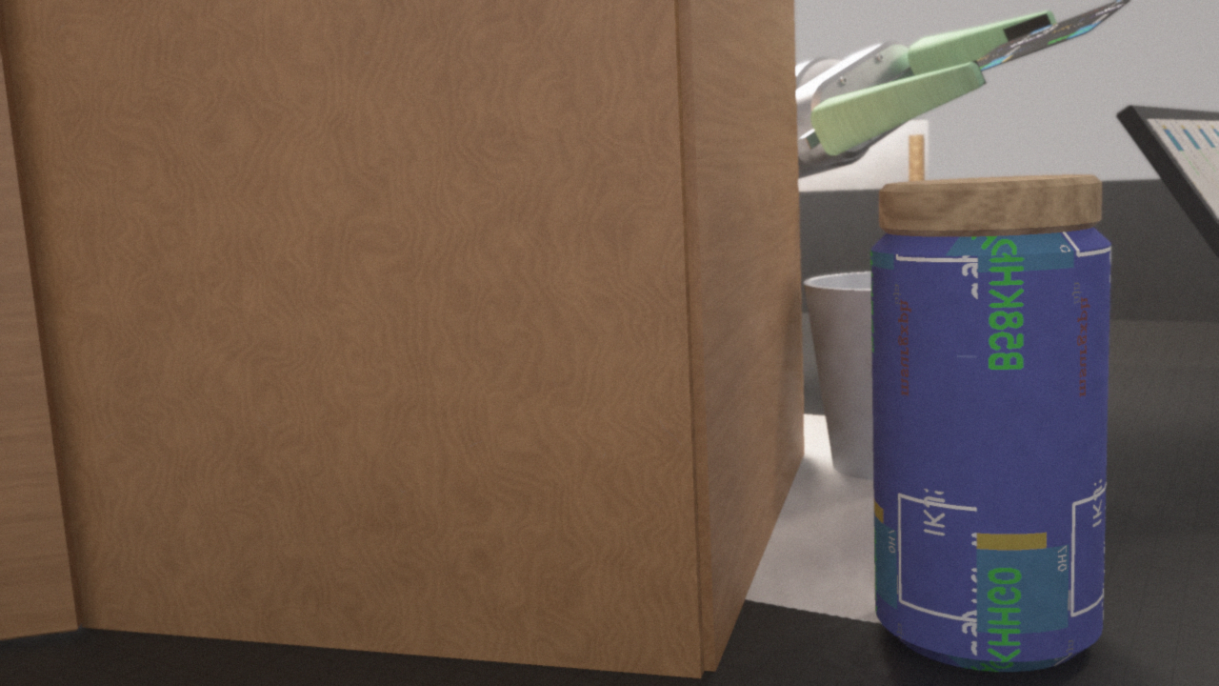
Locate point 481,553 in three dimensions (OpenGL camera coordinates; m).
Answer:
(-0.040, -0.066, -0.347)

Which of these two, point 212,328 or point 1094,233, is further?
point 212,328

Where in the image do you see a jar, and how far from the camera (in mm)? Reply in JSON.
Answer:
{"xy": [990, 417], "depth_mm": 310}

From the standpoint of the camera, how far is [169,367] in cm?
36.8

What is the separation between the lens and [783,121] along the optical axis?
50.1 centimetres

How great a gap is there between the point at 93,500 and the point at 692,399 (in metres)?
0.219

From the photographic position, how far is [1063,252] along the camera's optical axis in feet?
0.994

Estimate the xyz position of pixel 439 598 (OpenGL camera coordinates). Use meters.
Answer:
(-0.055, -0.082, -0.354)

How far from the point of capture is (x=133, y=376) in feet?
1.222

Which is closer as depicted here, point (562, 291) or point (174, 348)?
point (562, 291)

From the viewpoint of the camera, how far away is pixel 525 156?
1.054 feet

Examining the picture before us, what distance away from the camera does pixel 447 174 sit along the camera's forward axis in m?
0.329

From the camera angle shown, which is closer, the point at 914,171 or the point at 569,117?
the point at 569,117

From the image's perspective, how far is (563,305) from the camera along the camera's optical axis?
326mm

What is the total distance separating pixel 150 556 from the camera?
0.383 meters

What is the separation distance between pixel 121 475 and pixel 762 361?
9.42 inches

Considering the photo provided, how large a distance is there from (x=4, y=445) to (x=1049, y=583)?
34.0 centimetres

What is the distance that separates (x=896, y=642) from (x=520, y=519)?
12.7 cm
